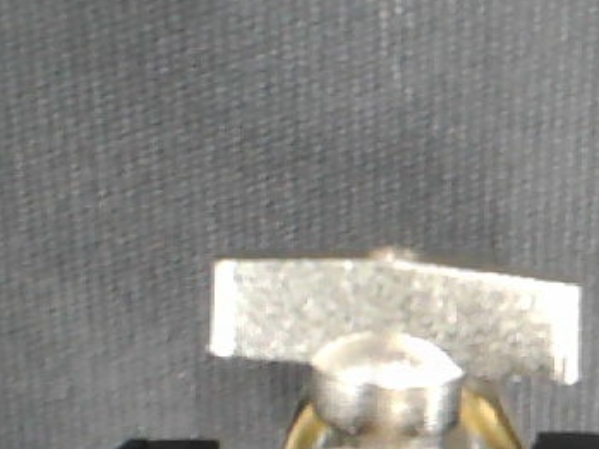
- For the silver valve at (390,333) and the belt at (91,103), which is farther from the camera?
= belt
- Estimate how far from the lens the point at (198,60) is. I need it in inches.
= 5.8
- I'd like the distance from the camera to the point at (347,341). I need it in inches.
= 4.2
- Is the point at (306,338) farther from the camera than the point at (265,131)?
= No
